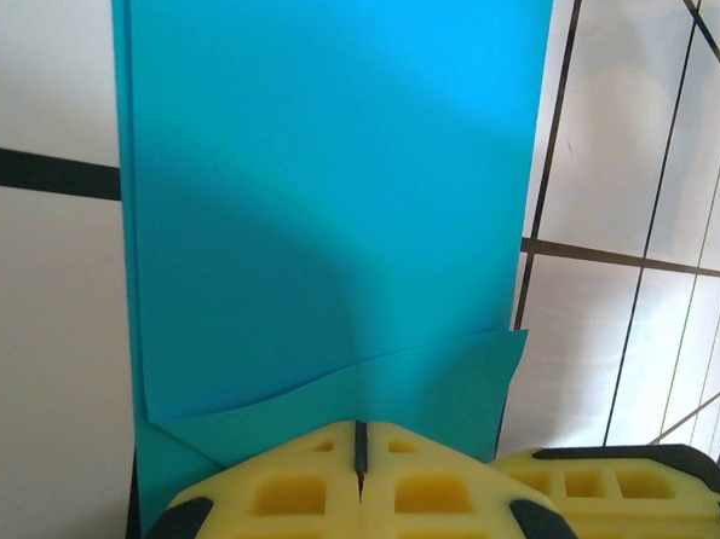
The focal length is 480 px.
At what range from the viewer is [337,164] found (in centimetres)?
8.1

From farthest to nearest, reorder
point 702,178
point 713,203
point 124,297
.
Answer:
point 713,203 → point 702,178 → point 124,297

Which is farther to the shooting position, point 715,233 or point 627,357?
point 715,233

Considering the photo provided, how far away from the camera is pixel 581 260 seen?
158 millimetres

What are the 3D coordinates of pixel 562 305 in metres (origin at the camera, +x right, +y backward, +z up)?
(0.065, -0.153, -0.011)

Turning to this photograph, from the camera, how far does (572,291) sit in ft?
0.514

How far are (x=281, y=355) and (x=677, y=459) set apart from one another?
0.312 feet

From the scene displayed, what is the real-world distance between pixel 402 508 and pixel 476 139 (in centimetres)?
7.6

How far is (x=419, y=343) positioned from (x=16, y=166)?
0.256ft

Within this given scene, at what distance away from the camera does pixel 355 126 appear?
82 millimetres

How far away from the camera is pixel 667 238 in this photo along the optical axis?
0.220 m

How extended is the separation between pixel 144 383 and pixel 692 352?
1.118 ft

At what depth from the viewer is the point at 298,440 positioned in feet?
0.267

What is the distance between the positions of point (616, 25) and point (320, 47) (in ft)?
0.381

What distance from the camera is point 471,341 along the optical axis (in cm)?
11.8

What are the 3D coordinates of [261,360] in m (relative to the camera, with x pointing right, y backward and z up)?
(-0.016, -0.077, -0.015)

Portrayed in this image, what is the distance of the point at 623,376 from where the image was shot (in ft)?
0.696

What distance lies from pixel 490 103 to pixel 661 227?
148 millimetres

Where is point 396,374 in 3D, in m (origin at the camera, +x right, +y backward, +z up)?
(0.008, -0.100, -0.022)

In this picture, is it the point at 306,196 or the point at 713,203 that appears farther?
the point at 713,203

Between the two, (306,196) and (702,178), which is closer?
(306,196)

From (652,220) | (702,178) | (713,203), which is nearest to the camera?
(652,220)

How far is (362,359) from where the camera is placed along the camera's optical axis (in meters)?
0.093
